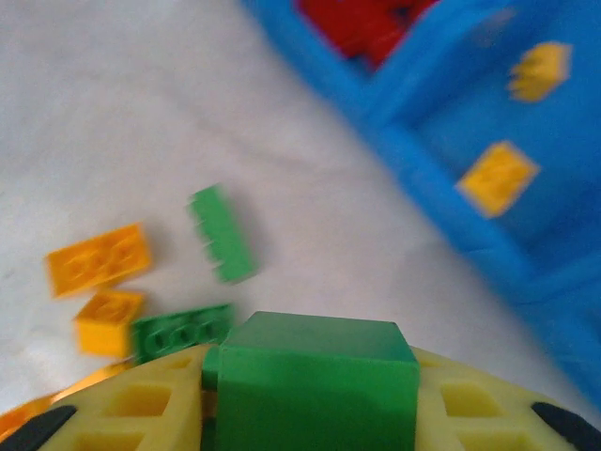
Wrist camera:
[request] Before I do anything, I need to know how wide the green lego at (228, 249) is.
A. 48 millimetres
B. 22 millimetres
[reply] B.
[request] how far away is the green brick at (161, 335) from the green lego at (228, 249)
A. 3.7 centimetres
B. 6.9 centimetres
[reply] B.
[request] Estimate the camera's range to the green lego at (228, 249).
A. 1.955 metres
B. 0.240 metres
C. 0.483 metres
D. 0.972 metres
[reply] B.
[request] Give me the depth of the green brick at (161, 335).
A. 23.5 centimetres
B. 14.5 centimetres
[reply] A.
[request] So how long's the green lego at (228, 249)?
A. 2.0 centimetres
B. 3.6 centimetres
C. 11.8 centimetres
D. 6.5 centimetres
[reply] D.
